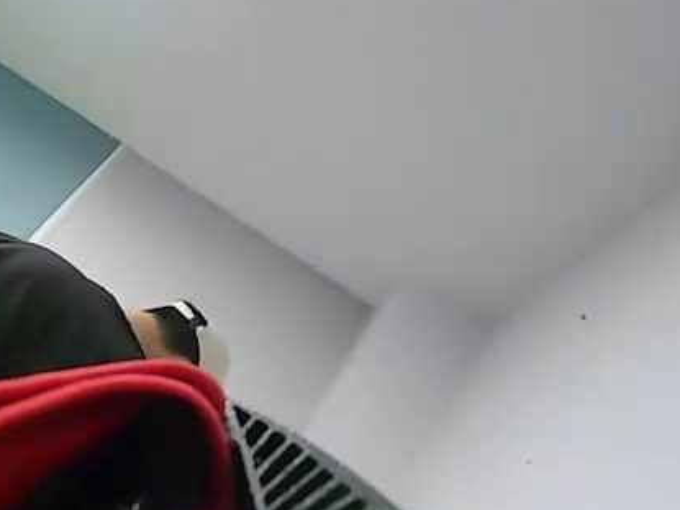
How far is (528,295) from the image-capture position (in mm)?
1972

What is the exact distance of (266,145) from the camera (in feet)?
6.54

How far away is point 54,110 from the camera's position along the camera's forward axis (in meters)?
2.31

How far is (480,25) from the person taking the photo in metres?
1.50

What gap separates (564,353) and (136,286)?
3.902 feet

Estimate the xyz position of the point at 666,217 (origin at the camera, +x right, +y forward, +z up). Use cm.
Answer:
(65.8, 160.5, 7.5)

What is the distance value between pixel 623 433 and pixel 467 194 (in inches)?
29.28

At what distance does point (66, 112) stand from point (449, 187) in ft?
4.16

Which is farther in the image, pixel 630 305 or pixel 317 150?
pixel 317 150

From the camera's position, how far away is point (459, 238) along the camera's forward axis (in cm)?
193.4

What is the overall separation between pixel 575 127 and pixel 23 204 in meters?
1.53

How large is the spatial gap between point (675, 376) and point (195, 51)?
1.30 metres

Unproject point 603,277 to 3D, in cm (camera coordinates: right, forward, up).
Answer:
(56.7, 168.7, -5.1)

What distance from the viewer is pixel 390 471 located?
1811 mm

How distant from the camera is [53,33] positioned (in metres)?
2.05

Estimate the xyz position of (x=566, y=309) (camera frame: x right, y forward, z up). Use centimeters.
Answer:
(50.7, 174.6, -12.4)

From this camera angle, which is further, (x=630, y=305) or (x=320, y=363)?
(x=320, y=363)

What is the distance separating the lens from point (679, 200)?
1609mm

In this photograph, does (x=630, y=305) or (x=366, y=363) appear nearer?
(x=630, y=305)

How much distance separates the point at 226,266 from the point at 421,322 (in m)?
0.61

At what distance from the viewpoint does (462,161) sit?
1752 millimetres
